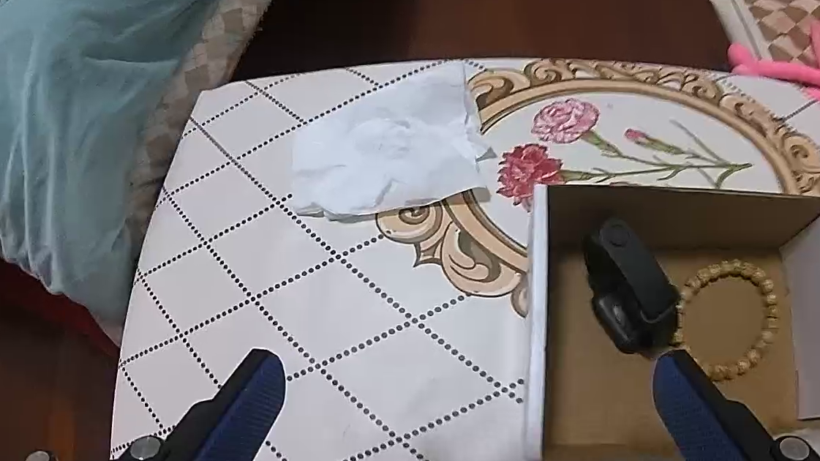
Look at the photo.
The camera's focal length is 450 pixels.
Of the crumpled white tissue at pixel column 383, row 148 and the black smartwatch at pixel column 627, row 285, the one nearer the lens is the black smartwatch.
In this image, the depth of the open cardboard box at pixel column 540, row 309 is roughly 17.3 centimetres.
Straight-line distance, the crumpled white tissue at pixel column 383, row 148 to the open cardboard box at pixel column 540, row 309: 16.2 centimetres.
